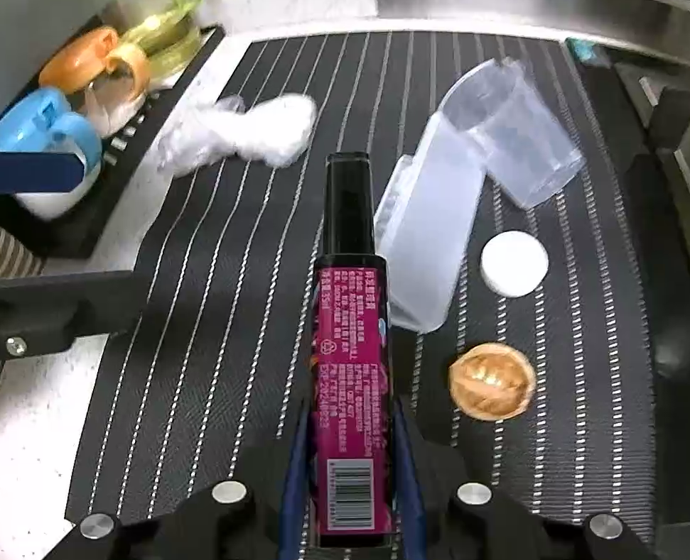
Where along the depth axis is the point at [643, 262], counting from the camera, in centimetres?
20.7 cm from the camera.
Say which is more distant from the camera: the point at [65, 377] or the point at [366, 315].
The point at [65, 377] lies farther out.
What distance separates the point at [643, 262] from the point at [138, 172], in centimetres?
Roughly 35.8 cm.
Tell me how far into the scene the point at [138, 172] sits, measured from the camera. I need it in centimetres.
It's 31.6 cm away.
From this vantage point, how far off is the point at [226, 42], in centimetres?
Maybe 40.9 cm.
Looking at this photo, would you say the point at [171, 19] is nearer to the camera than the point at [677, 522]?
No.
